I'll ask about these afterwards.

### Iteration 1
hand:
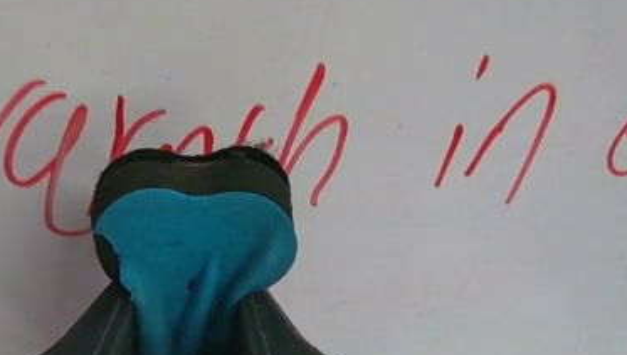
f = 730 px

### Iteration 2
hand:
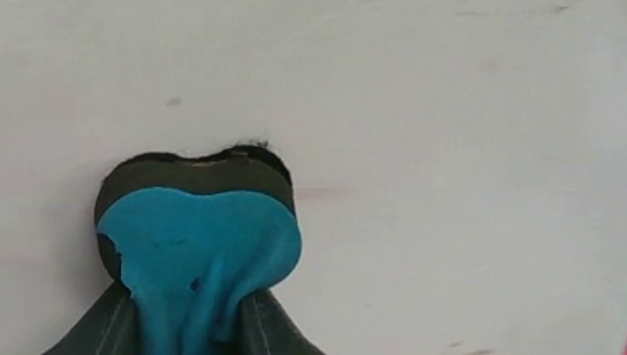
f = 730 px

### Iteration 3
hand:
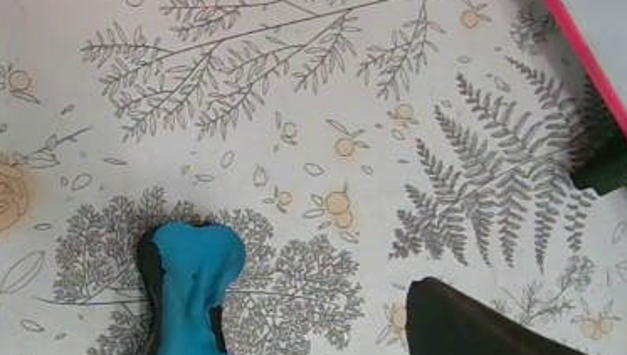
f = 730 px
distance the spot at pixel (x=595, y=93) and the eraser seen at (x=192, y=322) That's roughly 23.5 cm.
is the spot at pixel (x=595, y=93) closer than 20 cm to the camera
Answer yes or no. no
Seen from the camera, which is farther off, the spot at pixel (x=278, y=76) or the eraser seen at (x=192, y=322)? Probably the spot at pixel (x=278, y=76).
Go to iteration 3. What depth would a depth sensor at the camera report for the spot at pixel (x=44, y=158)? Roughly 26.0 cm from the viewpoint.
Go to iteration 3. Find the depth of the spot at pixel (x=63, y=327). Somewhere near 26.0 cm.
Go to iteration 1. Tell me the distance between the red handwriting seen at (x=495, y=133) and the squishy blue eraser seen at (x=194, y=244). About 12.7 cm, straight-line.
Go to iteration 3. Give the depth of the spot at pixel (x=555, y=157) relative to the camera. 36.6 cm, roughly.
